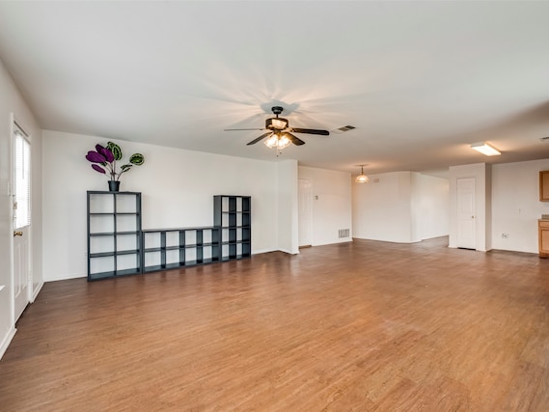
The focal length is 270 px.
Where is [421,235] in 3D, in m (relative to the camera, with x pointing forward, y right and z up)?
(9.55, 5.41, -1.10)

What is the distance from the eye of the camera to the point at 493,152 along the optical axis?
554 centimetres

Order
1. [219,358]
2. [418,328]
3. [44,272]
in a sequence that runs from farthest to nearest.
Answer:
[44,272] > [418,328] > [219,358]

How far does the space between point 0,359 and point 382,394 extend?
10.4 ft

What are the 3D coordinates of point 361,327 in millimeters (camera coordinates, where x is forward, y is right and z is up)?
(2857, 950, -1324)

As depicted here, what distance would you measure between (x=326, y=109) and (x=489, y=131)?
3168 millimetres

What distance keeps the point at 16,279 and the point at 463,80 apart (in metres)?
5.37

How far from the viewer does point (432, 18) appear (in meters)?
1.80

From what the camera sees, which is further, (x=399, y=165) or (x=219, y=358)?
(x=399, y=165)

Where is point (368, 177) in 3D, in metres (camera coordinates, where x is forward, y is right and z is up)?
(10.09, 3.62, 1.12)

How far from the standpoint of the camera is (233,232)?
22.0 feet

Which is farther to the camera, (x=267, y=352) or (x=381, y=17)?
(x=267, y=352)

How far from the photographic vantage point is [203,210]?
6.47 m

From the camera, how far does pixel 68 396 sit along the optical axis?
1.94m

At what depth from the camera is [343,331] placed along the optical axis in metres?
2.78

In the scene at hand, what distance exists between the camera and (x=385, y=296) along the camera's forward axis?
3790mm

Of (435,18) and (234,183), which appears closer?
(435,18)

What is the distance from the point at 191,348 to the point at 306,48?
285 centimetres

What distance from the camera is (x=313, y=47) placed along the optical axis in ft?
7.10

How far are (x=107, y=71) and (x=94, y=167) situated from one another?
2947mm

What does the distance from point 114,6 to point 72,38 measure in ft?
2.05

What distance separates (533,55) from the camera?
7.25 ft

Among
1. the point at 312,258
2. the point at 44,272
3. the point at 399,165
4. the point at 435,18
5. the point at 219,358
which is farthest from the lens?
the point at 399,165
